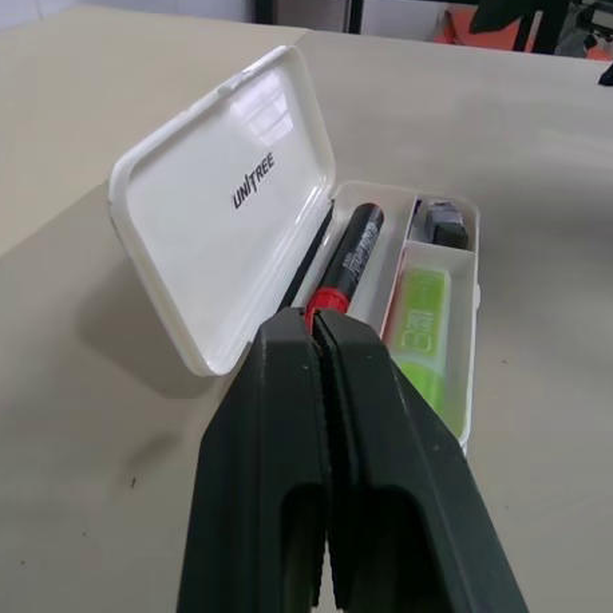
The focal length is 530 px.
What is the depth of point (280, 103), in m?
0.238
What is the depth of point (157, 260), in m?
0.156
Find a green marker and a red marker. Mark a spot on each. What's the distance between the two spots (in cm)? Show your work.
Green marker: at (416, 332), depth ~ 20.9 cm
Red marker: at (333, 295), depth ~ 21.8 cm
Gap in the image plane ~ 3.5 cm
Depth gap = 21.8 - 20.9 = 0.9 cm
Straight-line distance = sqrt(gap in the image plane**2 + depth gap**2) = sqrt(3.5**2 + 0.9**2) = 3.6 cm
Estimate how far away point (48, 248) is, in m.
0.270
